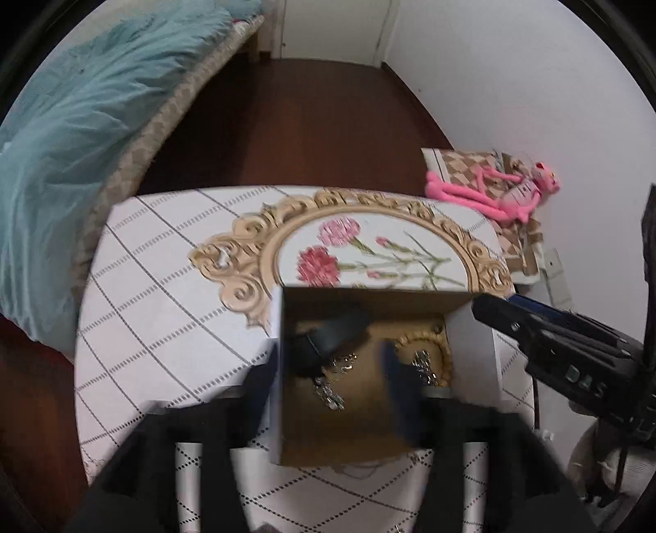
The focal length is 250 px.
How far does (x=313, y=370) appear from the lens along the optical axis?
0.207m

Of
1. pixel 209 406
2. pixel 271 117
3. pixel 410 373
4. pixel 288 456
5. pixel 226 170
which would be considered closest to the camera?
pixel 209 406

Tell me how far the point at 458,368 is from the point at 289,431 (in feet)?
0.559

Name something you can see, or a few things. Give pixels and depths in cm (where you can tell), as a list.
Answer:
- open white cardboard box [476, 340]: 19.5 cm
- silver chain [327, 391]
- wooden bead bracelet [427, 349]
- dark watch strap [328, 332]: 17.5 cm

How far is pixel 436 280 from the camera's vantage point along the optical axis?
0.269 m

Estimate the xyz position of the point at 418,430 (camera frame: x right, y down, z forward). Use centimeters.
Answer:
(3.0, 5.2, 7.2)

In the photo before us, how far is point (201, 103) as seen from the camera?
104.3cm

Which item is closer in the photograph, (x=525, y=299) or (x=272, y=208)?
(x=525, y=299)

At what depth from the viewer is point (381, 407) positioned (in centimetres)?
20.4

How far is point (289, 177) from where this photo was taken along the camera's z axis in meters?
0.886

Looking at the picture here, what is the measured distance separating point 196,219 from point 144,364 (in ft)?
0.544

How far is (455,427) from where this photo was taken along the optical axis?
62 mm

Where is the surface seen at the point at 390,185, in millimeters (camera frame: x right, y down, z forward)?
(246, -381, 956)

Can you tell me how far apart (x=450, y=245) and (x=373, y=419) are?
0.224 meters

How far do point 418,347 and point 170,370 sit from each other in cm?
24.0

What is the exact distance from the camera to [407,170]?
1016mm

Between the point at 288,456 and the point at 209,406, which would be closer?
the point at 209,406

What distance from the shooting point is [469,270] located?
284 millimetres
